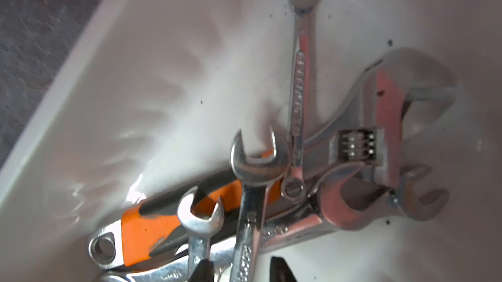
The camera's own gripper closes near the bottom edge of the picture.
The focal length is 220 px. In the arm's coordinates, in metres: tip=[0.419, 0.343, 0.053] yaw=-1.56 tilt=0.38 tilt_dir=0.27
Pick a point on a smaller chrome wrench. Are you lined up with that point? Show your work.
Smaller chrome wrench: pixel (202, 228)
Where the gripper would land: (244, 246)
Gap right in the picture: about -0.021 m
Gap up in the picture: about 0.009 m
Picture right, in the arm's axes = (cos(yaw), sin(yaw)) = (cos(-1.56), sin(-1.56)) = (0.011, -1.000)
Picture up, in the arm's axes = (-sin(yaw), cos(yaw)) = (1.000, 0.011)
Move = gap right * picture right + gap up * picture up = -0.021 * (0.011, -1.000) + 0.009 * (1.000, 0.011) = (0.009, 0.021) m
Target = tip + move = (0.419, 0.343) + (0.009, 0.021) = (0.428, 0.364) m
Length of the move = sqrt(0.009^2 + 0.021^2) = 0.023 m
Lined up (within 0.02 m)? 0.023 >= 0.02, so no
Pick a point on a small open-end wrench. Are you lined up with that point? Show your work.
Small open-end wrench: pixel (303, 0)
Where the gripper would land: (244, 246)
Gap right in the picture: about 0.028 m
Gap up in the picture: about 0.117 m
Picture right, in the arm's axes = (cos(yaw), sin(yaw)) = (cos(-1.56), sin(-1.56)) = (0.011, -1.000)
Picture up, in the arm's axes = (-sin(yaw), cos(yaw)) = (1.000, 0.011)
Move = gap right * picture right + gap up * picture up = 0.028 * (0.011, -1.000) + 0.117 * (1.000, 0.011) = (0.117, -0.027) m
Target = tip + move = (0.419, 0.343) + (0.117, -0.027) = (0.536, 0.316) m
Length of the move = sqrt(0.117^2 + (-0.027)^2) = 0.120 m
Lined up (within 0.02 m)? 0.120 >= 0.02, so no
